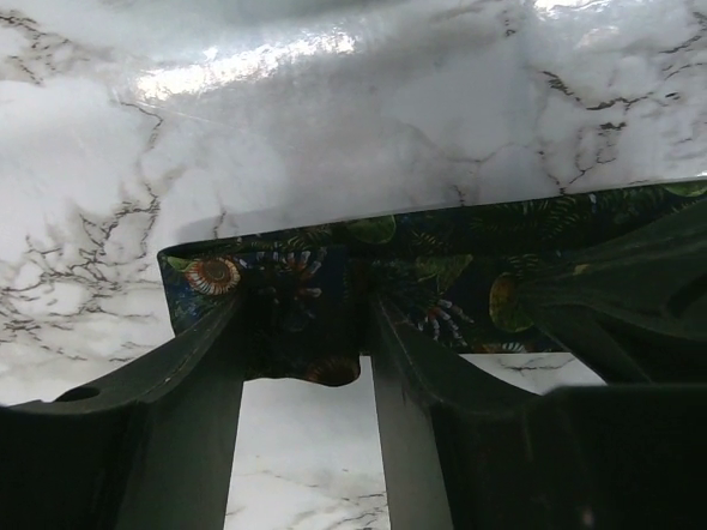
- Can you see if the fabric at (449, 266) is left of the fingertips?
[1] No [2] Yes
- [1]
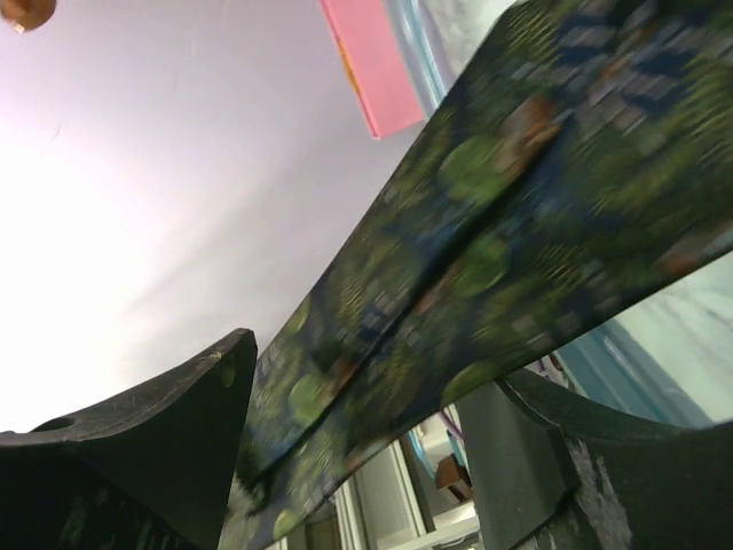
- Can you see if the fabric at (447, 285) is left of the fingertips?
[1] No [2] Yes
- [1]
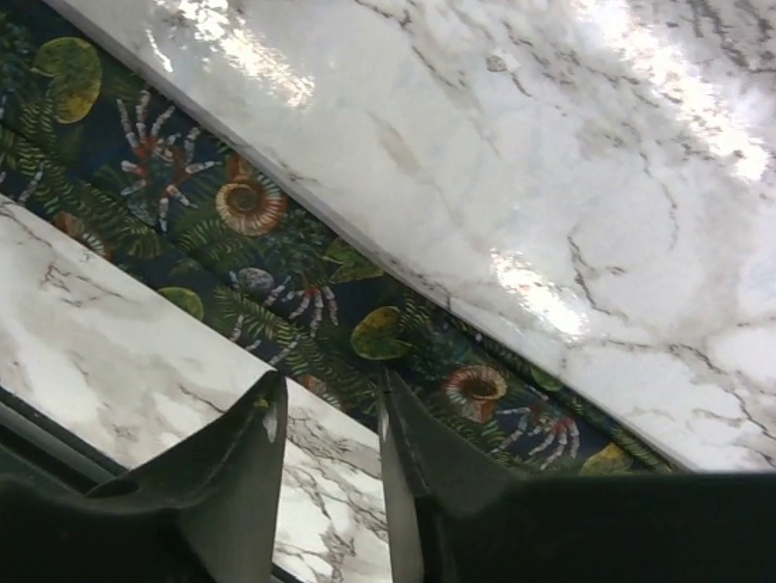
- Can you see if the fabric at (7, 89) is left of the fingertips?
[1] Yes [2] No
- [1]
